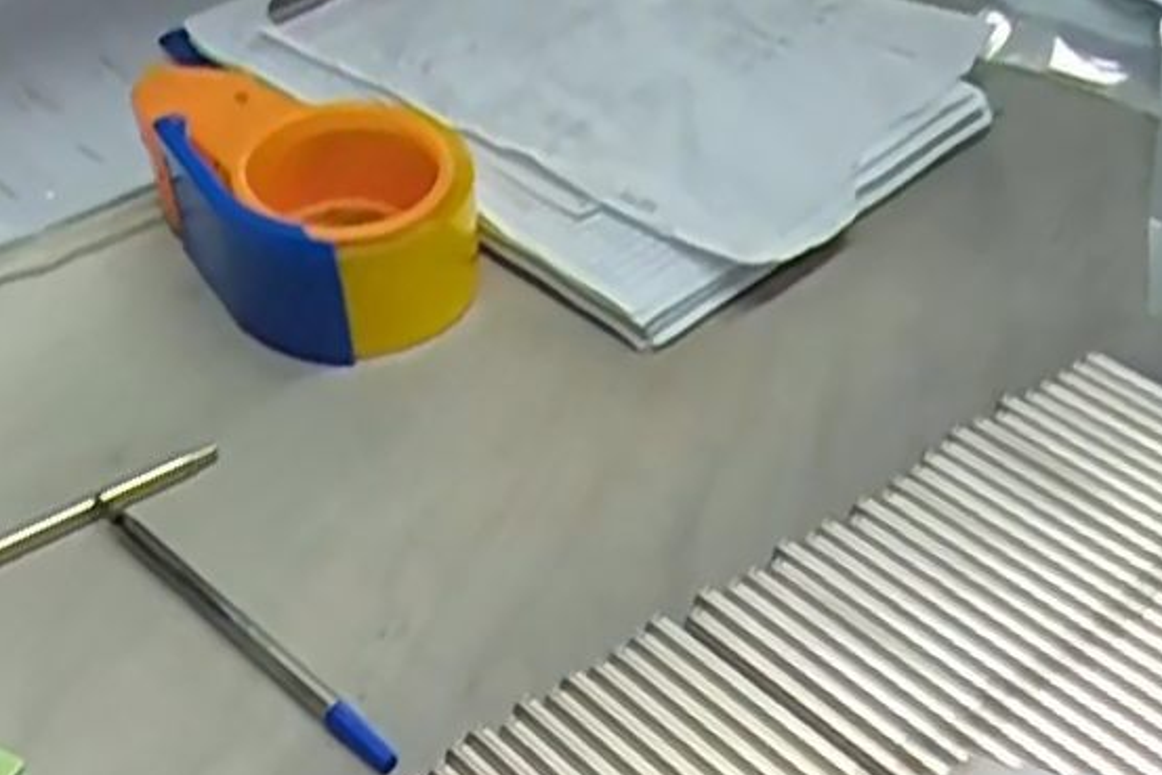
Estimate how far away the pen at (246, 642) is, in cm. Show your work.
Opposite edges: (116, 514), (393, 768)
True span across the line of sight ≈ 11.1 cm
Span in the image = √((393 - 116)² + (768 - 514)²) = 376 px
Focal length ≈ 1390 px
Distance = focal length × true span / span in the image = 1390 × 11.1 / 376 = 41.0 cm
